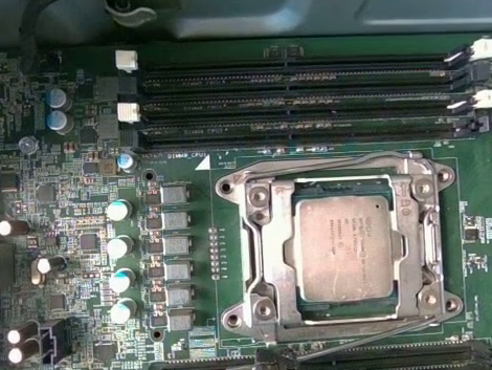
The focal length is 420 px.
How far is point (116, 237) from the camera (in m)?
0.169
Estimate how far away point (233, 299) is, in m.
0.174
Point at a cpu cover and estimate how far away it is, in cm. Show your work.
Location: (411, 253)
Opposite edges: (242, 255), (439, 240)
Apparent size = √((439 - 242)² + (255 - 240)²) = 198 px
Real size ≈ 8.2 cm
Distance = focal length · real size / apparent size = 420 · 8.2 / 198 = 17.4 cm
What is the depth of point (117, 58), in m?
0.154
